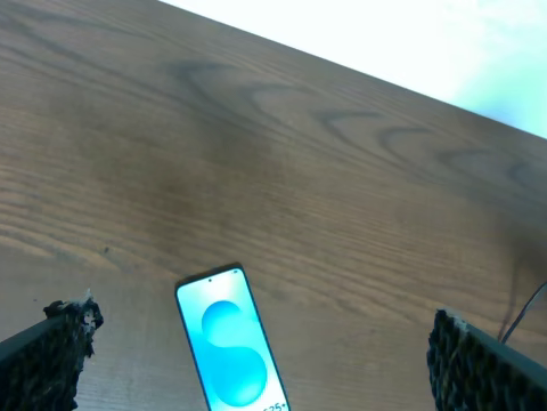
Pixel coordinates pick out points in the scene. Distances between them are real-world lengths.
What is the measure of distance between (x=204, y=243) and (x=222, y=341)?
0.104 meters

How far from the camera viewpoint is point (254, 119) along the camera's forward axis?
47.6 centimetres

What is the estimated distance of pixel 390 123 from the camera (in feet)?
1.807

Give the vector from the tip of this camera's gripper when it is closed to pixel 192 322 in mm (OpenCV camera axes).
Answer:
(-78, 82, 270)

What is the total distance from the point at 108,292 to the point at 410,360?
0.347 m

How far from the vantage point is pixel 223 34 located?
50.3 centimetres

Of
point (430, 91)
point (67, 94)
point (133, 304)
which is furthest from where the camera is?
point (430, 91)

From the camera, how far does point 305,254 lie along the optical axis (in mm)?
438

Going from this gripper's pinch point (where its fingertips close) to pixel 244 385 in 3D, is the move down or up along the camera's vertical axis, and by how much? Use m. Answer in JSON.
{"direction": "down", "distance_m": 0.142}

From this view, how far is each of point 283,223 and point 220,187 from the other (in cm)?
8.5

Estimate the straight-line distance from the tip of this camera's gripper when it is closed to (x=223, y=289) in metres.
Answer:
0.297

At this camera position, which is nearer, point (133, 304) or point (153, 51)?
point (133, 304)

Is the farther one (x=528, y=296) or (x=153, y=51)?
(x=528, y=296)

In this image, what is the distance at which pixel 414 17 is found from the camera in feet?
1.541

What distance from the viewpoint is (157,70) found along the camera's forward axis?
45.3 cm

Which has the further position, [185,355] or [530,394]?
[185,355]

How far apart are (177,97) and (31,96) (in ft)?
0.516

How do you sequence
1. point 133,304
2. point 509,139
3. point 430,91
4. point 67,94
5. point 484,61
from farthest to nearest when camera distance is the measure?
point 509,139 → point 430,91 → point 484,61 → point 67,94 → point 133,304

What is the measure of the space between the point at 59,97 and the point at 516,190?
66.0 centimetres

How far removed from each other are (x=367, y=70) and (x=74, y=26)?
403 mm

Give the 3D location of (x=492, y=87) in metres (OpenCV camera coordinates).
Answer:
(0.331, -0.178, 0.564)

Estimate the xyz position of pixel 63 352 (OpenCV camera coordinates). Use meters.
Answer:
(-0.050, 0.035, 0.086)

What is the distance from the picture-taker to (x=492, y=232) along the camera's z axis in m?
0.546

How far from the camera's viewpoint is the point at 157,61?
45.7 cm

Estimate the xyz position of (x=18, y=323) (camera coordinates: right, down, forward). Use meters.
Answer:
(-0.230, 0.107, 0.324)

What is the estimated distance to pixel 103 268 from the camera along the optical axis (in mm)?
362

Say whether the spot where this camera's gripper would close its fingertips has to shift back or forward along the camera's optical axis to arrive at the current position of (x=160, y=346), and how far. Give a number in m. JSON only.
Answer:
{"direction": "forward", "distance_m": 0.261}
